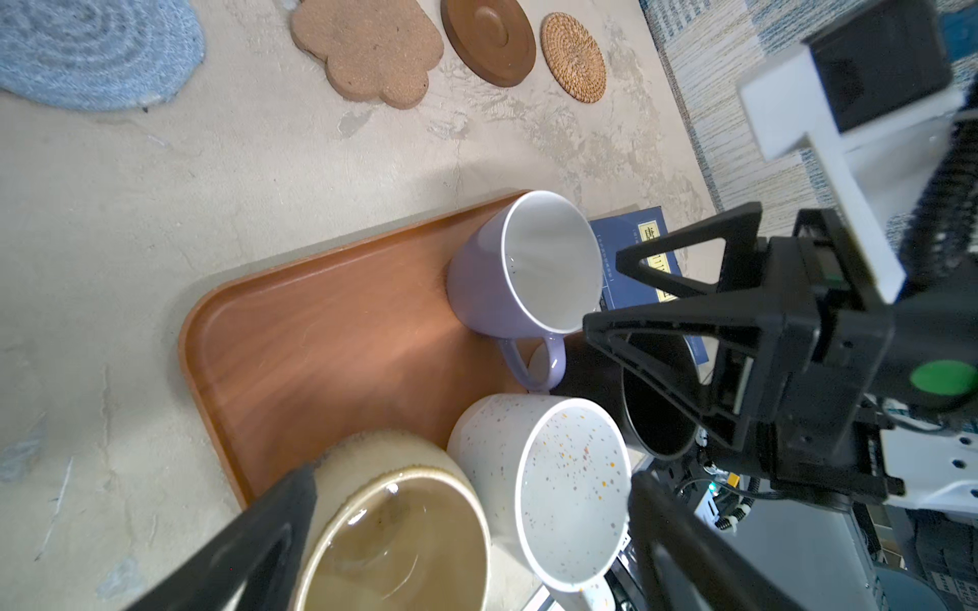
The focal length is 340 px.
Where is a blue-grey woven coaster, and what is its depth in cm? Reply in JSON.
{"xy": [86, 54], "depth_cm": 18.4}
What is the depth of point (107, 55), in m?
0.188
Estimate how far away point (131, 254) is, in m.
0.184
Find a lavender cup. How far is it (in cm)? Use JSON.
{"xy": [504, 278], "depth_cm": 19.9}
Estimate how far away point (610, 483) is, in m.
0.215
